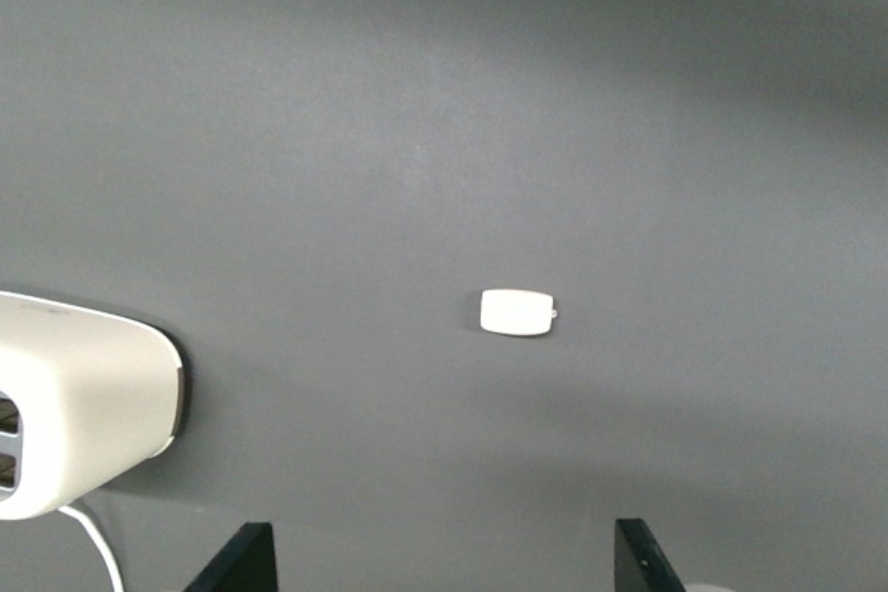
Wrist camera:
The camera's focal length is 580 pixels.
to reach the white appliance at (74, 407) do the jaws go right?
no
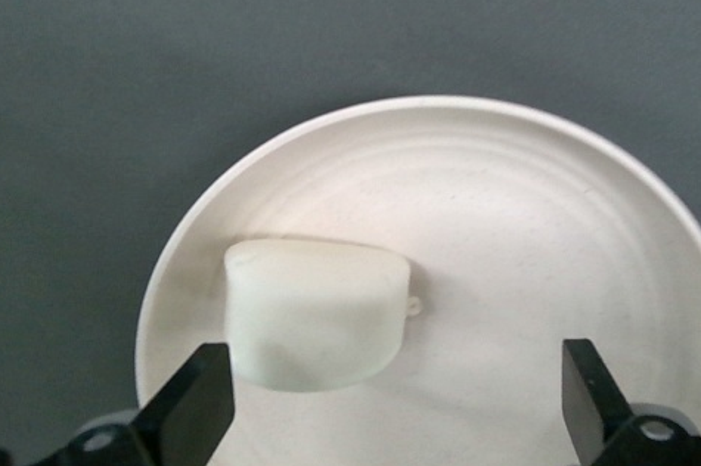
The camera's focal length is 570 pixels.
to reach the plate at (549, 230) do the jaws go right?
yes
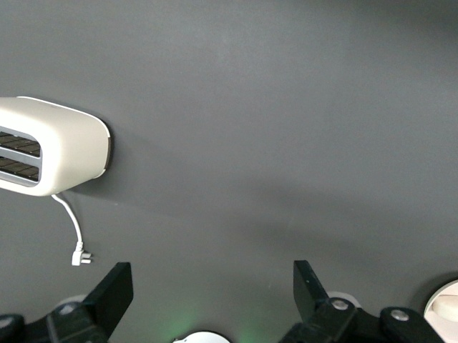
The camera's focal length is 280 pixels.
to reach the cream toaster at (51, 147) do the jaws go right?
no
